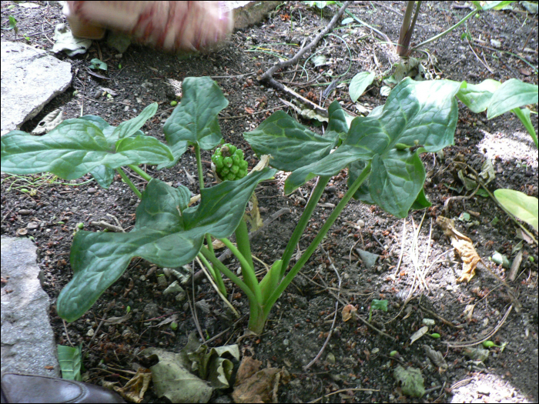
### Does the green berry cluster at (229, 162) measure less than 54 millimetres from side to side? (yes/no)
Yes

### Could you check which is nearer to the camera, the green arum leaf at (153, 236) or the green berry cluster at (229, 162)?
Of the green arum leaf at (153, 236) and the green berry cluster at (229, 162), the one in front from the camera's view is the green arum leaf.

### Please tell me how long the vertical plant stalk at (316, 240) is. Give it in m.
The overall length of the vertical plant stalk at (316, 240) works out to 0.174 metres.

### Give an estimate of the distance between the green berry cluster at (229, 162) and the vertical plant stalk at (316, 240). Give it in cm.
The vertical plant stalk at (316, 240) lies at a distance from the green berry cluster at (229, 162) of about 13.7 centimetres.

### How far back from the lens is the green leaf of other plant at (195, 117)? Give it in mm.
Along the camera's viewing axis, the green leaf of other plant at (195, 117) is 517 millimetres out.

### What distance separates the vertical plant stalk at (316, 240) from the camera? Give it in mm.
The camera is separated from the vertical plant stalk at (316, 240) by 497 millimetres.

